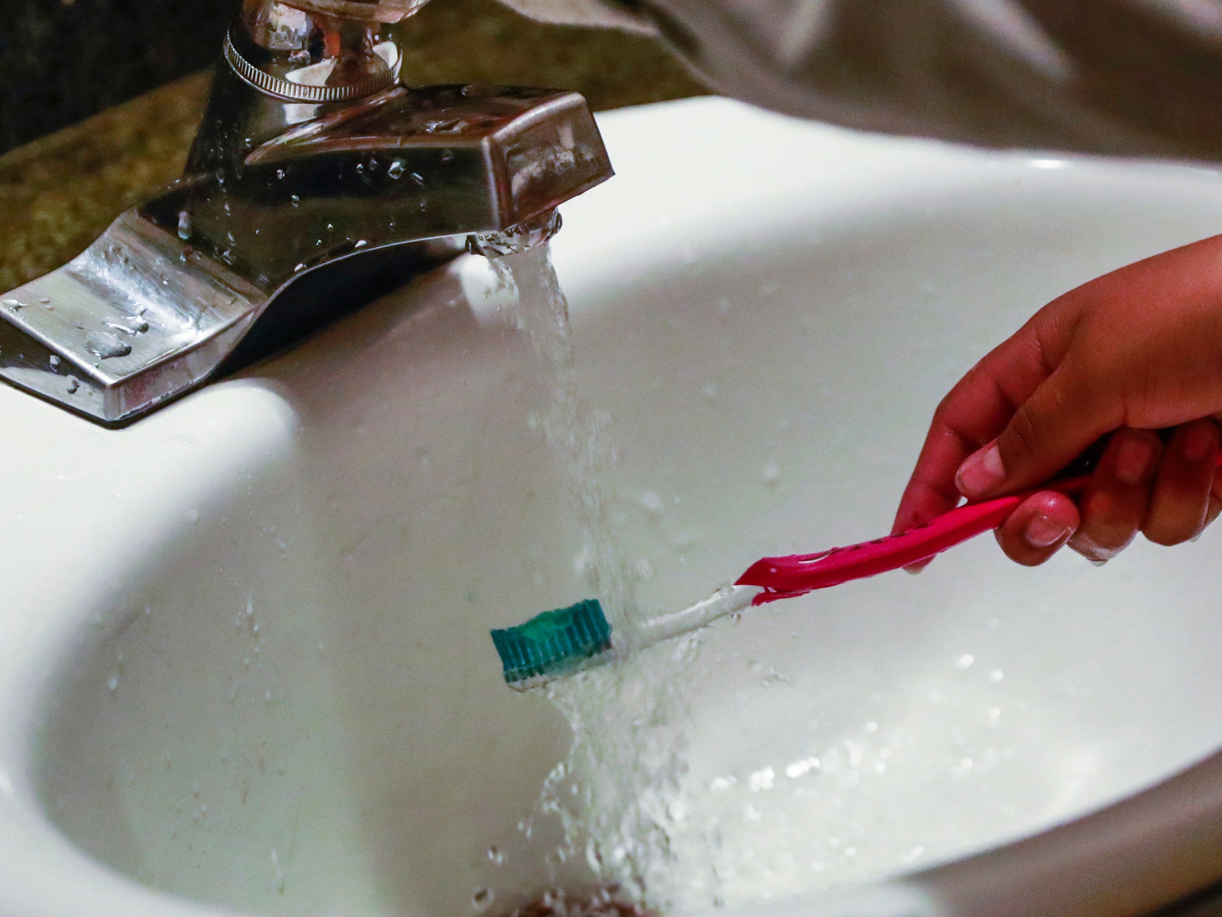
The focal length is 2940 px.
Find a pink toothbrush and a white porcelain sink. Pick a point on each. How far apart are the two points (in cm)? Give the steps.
Pink toothbrush: pixel (751, 588), depth ≈ 74.8 cm
White porcelain sink: pixel (398, 511), depth ≈ 76.8 cm
Offset across the image ≈ 9.4 cm
Depth offset = 76.8 - 74.8 = 2.0 cm
Distance = √(offset across the image² + depth offset²) = √(9.4² + 2.0²) = 9.6 cm
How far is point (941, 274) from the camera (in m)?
0.835
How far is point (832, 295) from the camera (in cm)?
82.9
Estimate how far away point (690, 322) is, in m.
0.815
